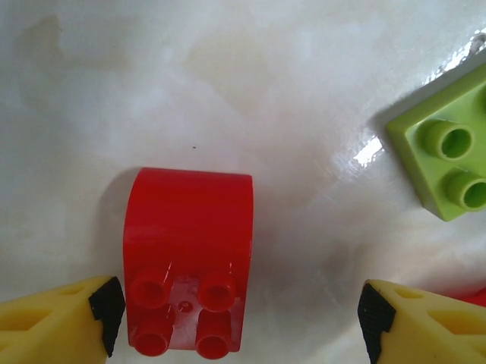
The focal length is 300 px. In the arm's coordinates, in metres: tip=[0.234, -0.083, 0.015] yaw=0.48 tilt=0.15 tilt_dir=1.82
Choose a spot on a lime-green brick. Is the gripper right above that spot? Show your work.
Lime-green brick: pixel (437, 136)
Going straight down, the gripper lands at: (240, 293)
Error right in the picture ≈ 0.046 m
Error up in the picture ≈ 0.050 m
Picture right, in the arm's axes = (cos(yaw), sin(yaw)) = (cos(0.48), sin(0.48)) = (0.887, 0.462)
Picture up, in the arm's axes = (-sin(yaw), cos(yaw)) = (-0.462, 0.887)
Move = error right × picture right + error up × picture up = 0.046 × (0.887, 0.462) + 0.050 × (-0.462, 0.887) = (0.018, 0.066) m
Target = tip + move = (0.234, -0.083) + (0.018, 0.066) = (0.252, -0.017) m
Length of the move = √(0.018² + 0.066²) = 0.068 m
Lined up (within 0.02 m)? 0.068 ≥ 0.02, so no
